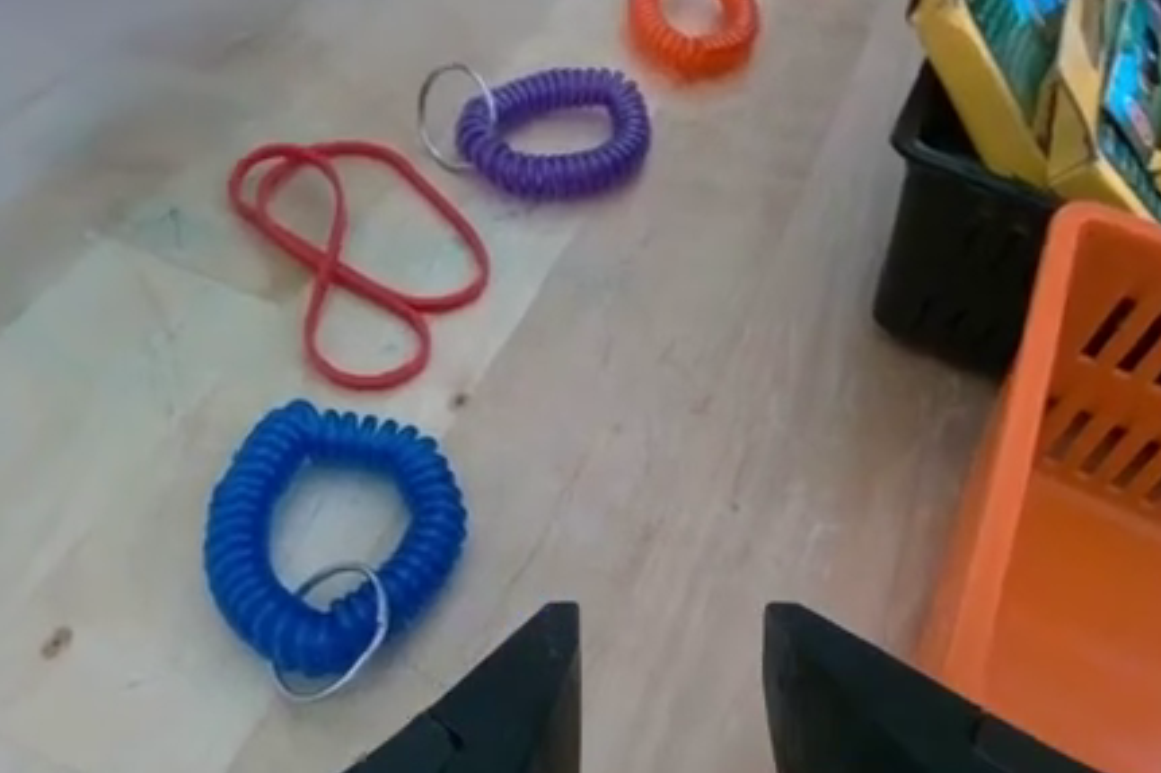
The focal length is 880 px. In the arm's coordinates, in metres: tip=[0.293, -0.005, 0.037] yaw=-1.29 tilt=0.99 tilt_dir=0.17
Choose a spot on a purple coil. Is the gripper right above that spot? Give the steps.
Purple coil: pixel (558, 127)
Going straight down, the gripper lands at: (607, 749)
Gap right in the picture ≈ -0.013 m
Gap up in the picture ≈ 0.167 m
Picture right, in the arm's axes = (cos(yaw), sin(yaw)) = (cos(-1.29), sin(-1.29)) = (0.277, -0.961)
Picture up, in the arm's axes = (-sin(yaw), cos(yaw)) = (0.961, 0.277)
Move = gap right · picture right + gap up · picture up = -0.013 · (0.277, -0.961) + 0.167 · (0.961, 0.277) = (0.157, 0.059) m
Goal = tip + move = (0.293, -0.005) + (0.157, 0.059) = (0.450, 0.054) m
Distance to move = √(0.157² + 0.059²) = 0.168 m
Lined up (within 0.02 m)? 0.168 ≥ 0.02, so no
